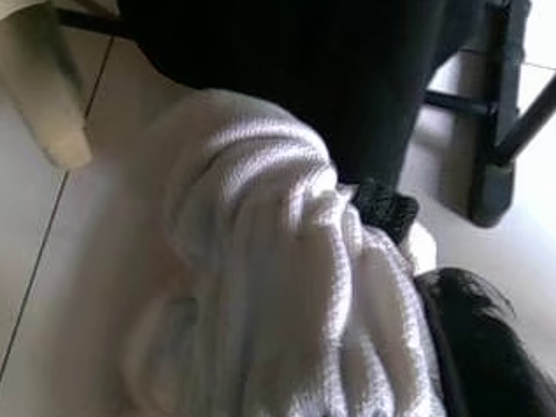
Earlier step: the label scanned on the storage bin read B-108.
**Question:** Check whether the distance from the camera to the spot at x=523, y=374 exceeds 10 cm.
**Answer:** No.

**Question:** Depth reading at the spot at x=518, y=88? Give it in cm.
**Answer:** 78.6

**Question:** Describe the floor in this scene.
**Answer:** The floor is covered in pale tiles with thin dark lines between them.

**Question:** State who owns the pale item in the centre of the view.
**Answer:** Can't tell from the photo.

**Question:** What's the distance from my viewpoint to the white knitted garment at pixel x=276, y=305? Give it in cm.
**Answer:** 6.8

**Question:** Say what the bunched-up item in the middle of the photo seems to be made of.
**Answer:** It seems to be made of a soft, ribbed knit fabric.

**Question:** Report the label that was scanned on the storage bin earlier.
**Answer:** The storage bin's label read B-108.

**Question:** Please determine how far apart the white knitted garment at pixel x=276, y=305 and the spot at x=523, y=374 are. Give it in cm.
**Answer:** 2.4

